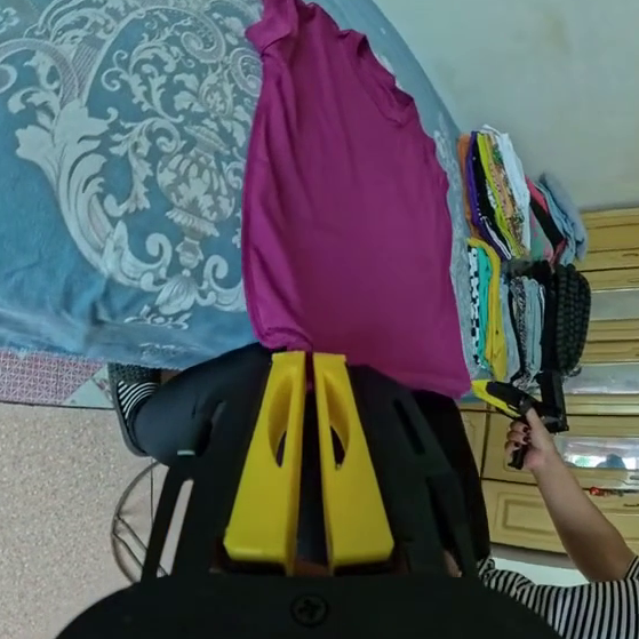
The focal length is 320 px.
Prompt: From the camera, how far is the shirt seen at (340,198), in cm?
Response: 71.4 cm

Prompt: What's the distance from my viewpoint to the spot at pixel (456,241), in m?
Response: 1.421 m

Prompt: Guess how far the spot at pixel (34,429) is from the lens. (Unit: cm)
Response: 84.9 cm

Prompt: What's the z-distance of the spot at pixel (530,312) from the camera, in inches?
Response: 73.6 in

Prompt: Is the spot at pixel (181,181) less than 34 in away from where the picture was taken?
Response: Yep

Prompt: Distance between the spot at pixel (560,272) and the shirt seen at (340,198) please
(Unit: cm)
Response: 184.2 cm

